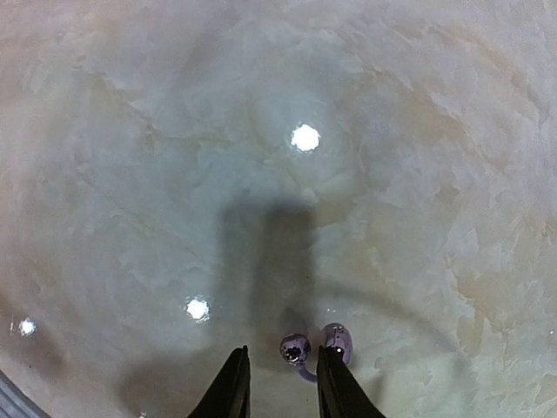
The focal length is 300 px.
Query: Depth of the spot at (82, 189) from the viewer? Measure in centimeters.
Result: Approximately 11.6 cm.
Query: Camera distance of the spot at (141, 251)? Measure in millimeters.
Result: Approximately 117 mm.
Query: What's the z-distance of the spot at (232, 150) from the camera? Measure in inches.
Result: It's about 4.5 in away.
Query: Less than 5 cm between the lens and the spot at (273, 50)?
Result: no
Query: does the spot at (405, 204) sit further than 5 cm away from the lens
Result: yes
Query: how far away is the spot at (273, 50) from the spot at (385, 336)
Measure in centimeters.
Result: Around 13.2 cm.
